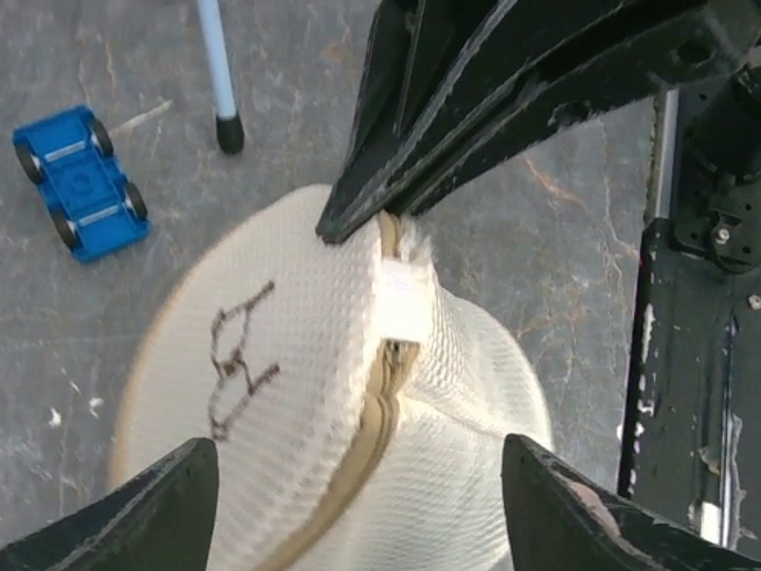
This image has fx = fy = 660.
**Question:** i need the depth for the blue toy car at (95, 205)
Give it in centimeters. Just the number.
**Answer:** 43.6

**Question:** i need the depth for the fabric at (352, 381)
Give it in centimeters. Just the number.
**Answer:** 17.5

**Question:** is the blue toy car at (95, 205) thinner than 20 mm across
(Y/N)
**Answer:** N

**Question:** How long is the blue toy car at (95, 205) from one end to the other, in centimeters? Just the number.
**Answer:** 9.9

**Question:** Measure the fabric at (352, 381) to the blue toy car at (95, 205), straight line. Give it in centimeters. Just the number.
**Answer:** 33.3

